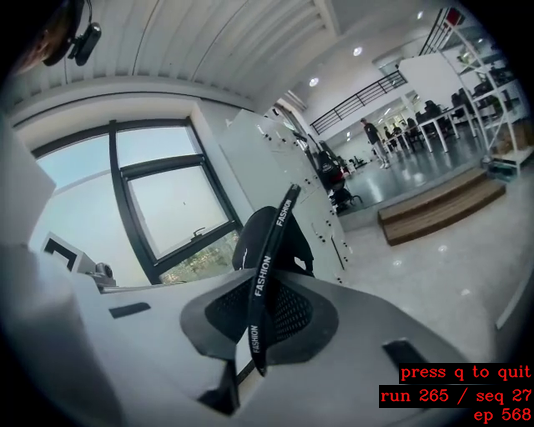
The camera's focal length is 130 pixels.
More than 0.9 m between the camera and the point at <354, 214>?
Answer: Yes.
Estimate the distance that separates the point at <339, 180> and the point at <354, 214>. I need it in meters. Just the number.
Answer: 0.6
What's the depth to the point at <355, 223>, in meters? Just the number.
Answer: 1.8
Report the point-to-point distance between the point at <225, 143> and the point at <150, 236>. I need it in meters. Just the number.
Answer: 1.1
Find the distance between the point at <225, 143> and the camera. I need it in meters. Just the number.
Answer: 1.1
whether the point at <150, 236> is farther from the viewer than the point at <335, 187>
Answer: No.
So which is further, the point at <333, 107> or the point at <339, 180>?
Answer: point at <333, 107>
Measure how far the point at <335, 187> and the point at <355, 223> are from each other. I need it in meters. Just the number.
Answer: 0.7
